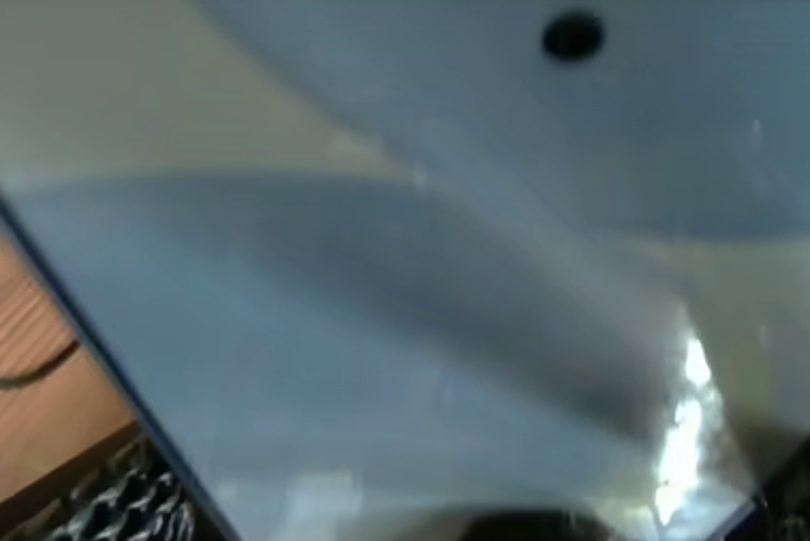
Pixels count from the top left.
1. Should the gripper go up or down in the onboard camera view so it's aimed squarely at the phone? Reply in plain English.
Looks like up.
